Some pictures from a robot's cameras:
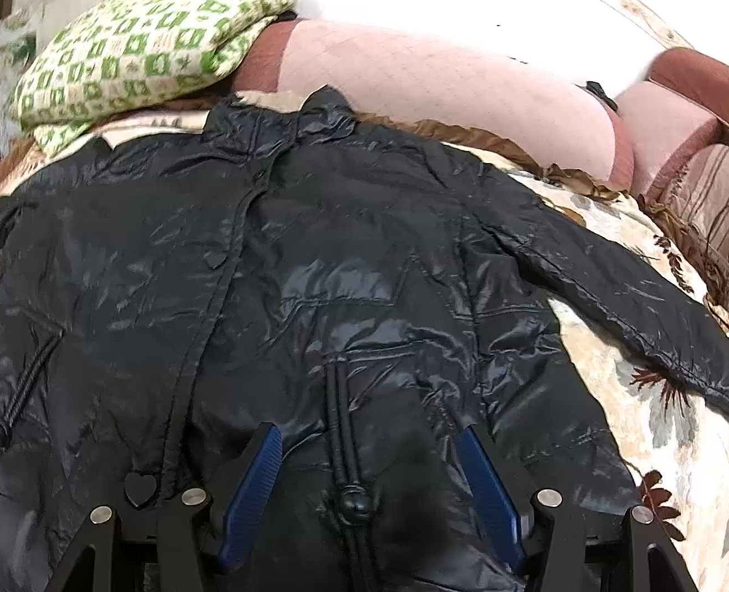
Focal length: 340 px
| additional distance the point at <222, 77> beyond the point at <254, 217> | 162mm |
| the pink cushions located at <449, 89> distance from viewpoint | 474mm |
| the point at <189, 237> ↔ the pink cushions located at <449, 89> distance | 467mm |
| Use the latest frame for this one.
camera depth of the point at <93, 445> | 110mm |
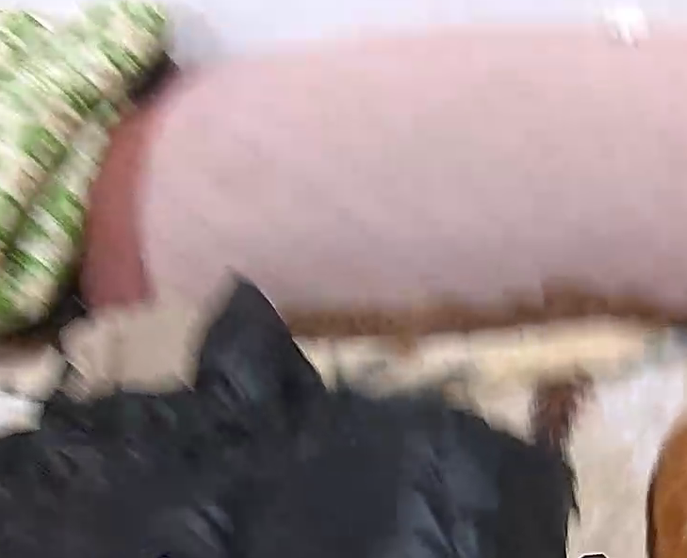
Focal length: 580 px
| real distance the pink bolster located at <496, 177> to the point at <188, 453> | 295mm |
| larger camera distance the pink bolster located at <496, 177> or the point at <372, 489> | the pink bolster located at <496, 177> |
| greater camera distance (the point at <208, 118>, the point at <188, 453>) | the point at <208, 118> |
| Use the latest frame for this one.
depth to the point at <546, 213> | 416mm |
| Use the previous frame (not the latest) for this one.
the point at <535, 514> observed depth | 62mm |
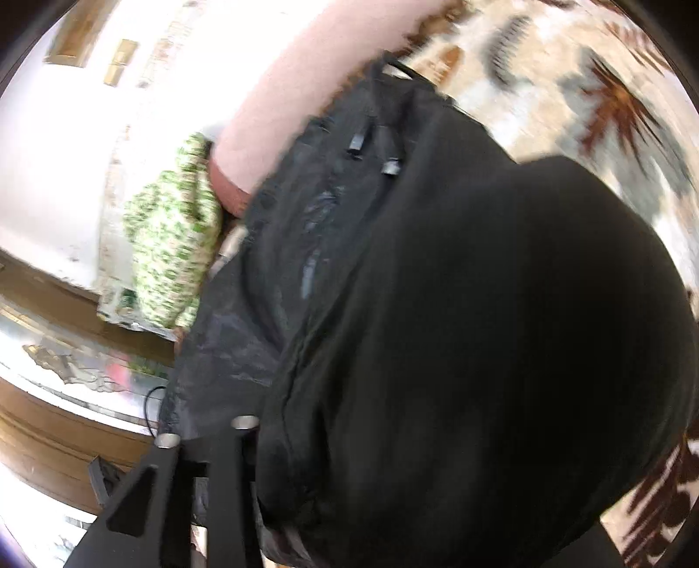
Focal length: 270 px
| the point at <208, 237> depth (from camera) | 547mm |
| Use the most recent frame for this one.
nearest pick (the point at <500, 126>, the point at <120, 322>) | the point at <500, 126> |
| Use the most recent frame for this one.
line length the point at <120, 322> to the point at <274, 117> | 1056mm |
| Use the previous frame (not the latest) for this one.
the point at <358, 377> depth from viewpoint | 413mm |
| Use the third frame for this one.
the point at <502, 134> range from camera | 157mm |
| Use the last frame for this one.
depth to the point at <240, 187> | 541mm |
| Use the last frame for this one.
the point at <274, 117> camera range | 438mm |
